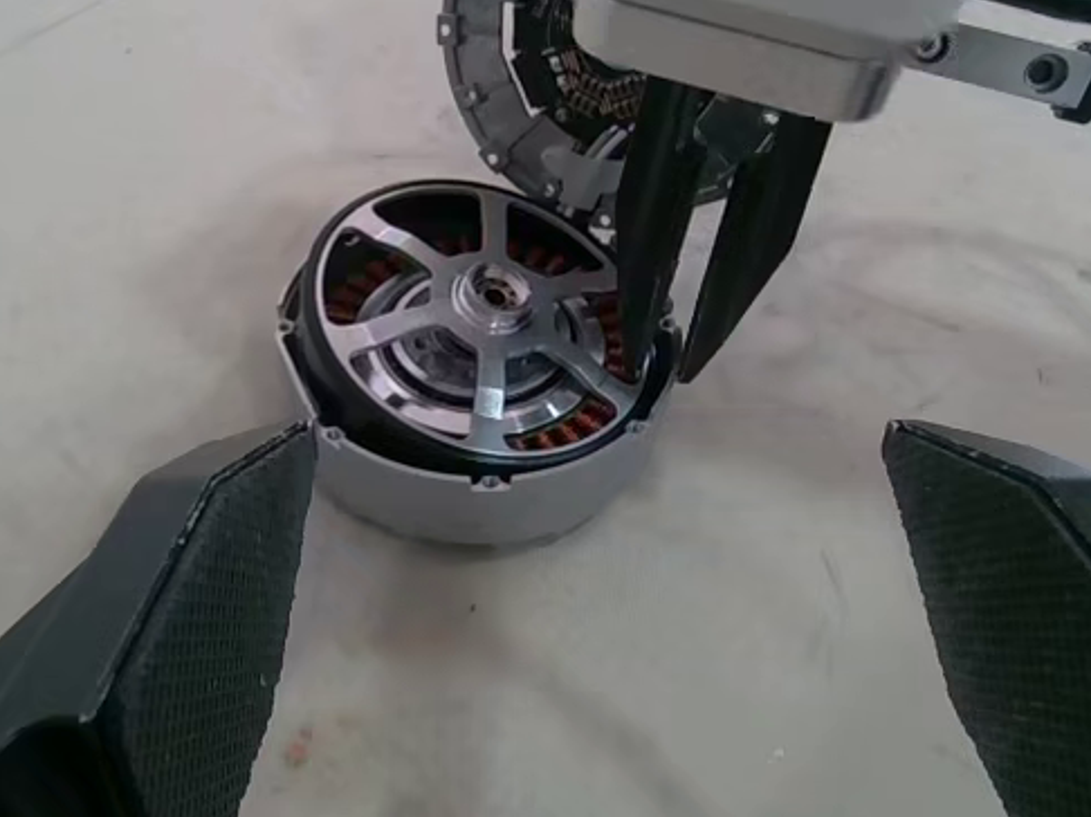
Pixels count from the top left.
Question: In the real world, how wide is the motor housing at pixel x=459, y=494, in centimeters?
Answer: The real width of the motor housing at pixel x=459, y=494 is roughly 8.5 cm.

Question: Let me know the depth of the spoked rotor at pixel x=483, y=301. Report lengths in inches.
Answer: The camera is separated from the spoked rotor at pixel x=483, y=301 by 7.8 in.

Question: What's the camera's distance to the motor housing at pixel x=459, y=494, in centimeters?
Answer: The motor housing at pixel x=459, y=494 has a depth from the camera of 17.9 cm.

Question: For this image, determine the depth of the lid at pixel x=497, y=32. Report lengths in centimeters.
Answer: Relative to the camera, the lid at pixel x=497, y=32 sits at a depth of 19.5 cm.

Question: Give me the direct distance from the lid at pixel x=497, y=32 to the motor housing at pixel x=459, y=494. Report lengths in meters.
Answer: The segment joining the lid at pixel x=497, y=32 and the motor housing at pixel x=459, y=494 has a length of 0.102 m.

